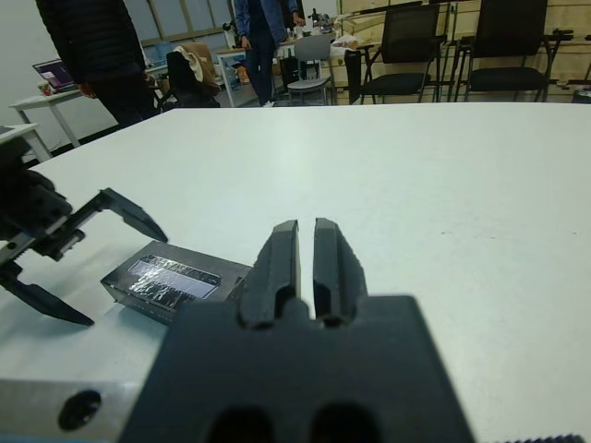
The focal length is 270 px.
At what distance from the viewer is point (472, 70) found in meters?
2.077

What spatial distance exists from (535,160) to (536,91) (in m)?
2.402

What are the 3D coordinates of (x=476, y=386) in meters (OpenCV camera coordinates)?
(0.094, 0.081, 0.148)

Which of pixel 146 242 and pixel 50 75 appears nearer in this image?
pixel 146 242

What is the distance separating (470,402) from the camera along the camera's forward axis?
0.142 metres

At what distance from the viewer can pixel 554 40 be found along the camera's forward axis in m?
1.810

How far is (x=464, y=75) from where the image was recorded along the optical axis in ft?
7.053

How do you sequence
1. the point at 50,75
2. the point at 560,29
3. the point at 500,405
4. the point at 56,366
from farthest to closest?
the point at 50,75 → the point at 560,29 → the point at 56,366 → the point at 500,405

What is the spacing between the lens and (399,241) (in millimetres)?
248

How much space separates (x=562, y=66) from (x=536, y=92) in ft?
0.873

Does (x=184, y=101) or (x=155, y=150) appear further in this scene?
(x=184, y=101)

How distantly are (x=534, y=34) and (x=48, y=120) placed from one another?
14.935 ft

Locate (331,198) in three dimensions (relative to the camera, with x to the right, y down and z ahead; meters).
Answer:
(0.032, -0.045, 0.321)

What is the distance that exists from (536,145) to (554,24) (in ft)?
8.189

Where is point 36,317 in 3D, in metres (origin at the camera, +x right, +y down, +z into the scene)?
(-0.241, 0.072, 0.240)

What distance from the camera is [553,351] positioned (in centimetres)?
15.5

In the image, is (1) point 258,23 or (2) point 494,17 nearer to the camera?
(2) point 494,17

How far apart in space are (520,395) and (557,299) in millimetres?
79

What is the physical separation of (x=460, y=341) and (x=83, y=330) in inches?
11.05

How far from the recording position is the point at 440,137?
1.337 feet

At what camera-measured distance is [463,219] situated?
25.7cm

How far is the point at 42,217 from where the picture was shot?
21.0 cm

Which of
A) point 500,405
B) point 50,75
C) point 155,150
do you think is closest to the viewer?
point 500,405
